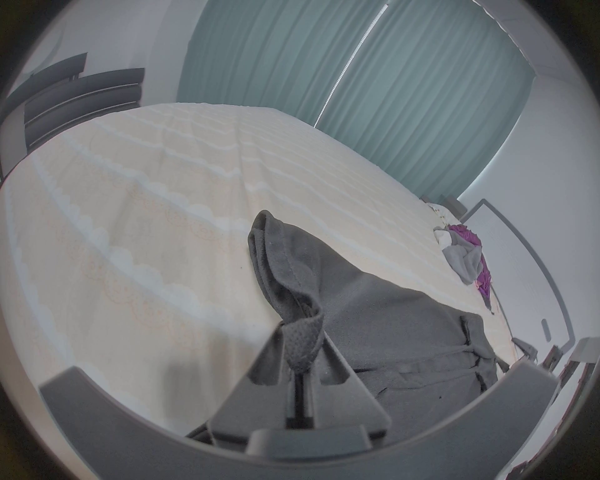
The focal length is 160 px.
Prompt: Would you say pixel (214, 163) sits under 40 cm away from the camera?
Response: Yes

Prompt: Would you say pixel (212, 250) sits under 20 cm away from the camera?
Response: Yes

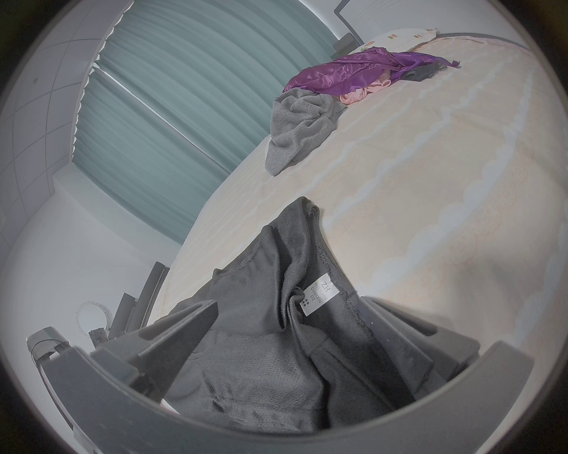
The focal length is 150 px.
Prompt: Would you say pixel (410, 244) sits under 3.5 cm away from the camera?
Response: No

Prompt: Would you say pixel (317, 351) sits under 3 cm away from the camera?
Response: No

